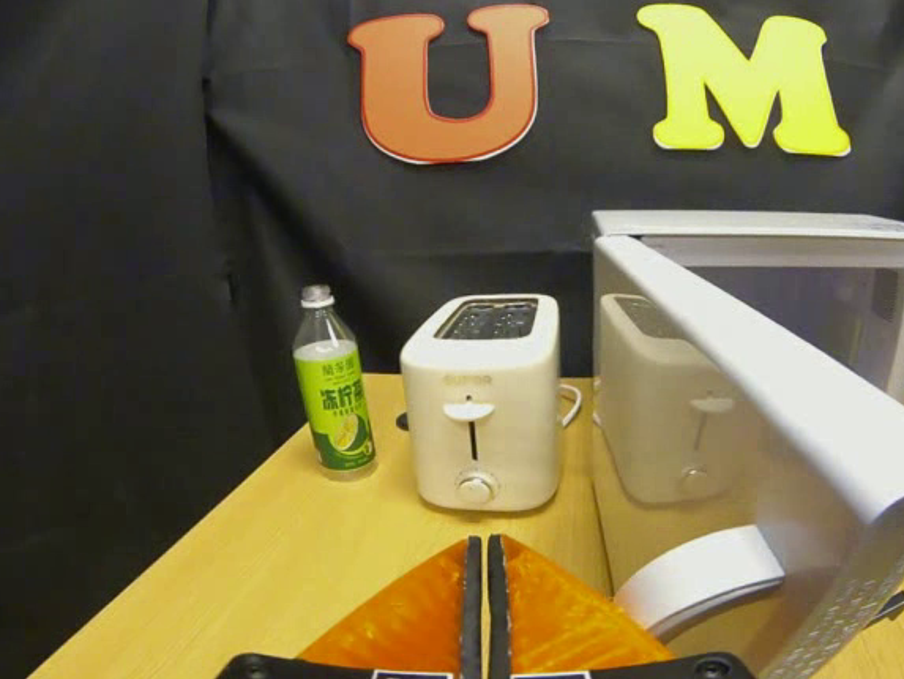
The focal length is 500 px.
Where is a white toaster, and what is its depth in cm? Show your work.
Position in the image: (480, 357)
Opposite edges: (407, 405), (557, 401)
Size in the image = √((557 - 407)² + (405 - 401)²) = 150 px
Physical size ≈ 11.5 cm
Distance from the camera = focal length · physical size / size in the image = 500 · 11.5 / 150 = 38.3 cm
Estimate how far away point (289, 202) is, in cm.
70.4
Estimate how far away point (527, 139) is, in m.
0.707
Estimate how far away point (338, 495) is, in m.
0.432
